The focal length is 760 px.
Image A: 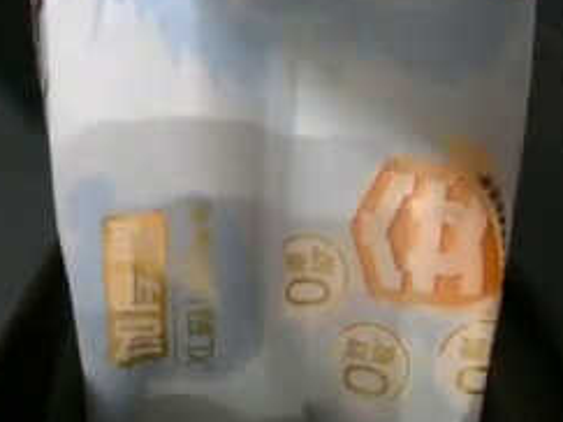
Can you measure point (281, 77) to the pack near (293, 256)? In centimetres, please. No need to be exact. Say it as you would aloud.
Two centimetres.
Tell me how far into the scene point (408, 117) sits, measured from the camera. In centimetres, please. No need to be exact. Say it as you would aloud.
Nine centimetres.
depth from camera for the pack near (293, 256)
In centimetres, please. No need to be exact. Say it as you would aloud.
Nine centimetres.
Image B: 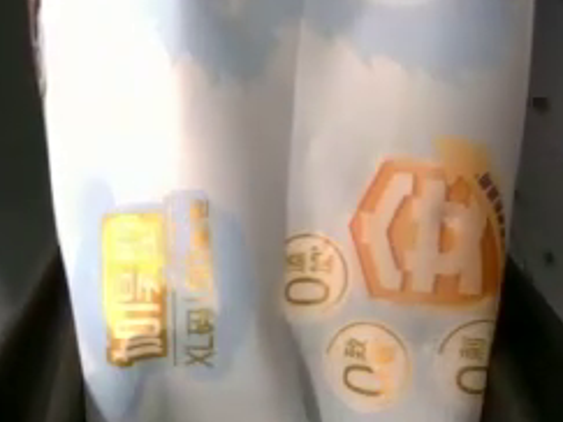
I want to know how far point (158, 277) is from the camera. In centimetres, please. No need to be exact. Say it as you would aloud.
Nine centimetres.
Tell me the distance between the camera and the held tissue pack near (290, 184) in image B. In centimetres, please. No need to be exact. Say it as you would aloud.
Ten centimetres.
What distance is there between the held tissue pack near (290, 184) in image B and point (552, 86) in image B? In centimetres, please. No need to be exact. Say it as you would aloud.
Twenty centimetres.
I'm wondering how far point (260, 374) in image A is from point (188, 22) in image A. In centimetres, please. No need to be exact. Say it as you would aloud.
Four centimetres.
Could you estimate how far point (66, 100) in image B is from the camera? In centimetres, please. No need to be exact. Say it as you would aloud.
Nine centimetres.
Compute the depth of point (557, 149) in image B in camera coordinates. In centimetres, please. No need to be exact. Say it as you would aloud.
Twenty-seven centimetres.
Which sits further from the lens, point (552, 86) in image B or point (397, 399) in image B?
Point (552, 86) in image B.
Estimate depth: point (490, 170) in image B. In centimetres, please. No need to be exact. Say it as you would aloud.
Nine centimetres.
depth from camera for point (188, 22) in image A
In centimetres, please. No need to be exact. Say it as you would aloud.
Eight centimetres.
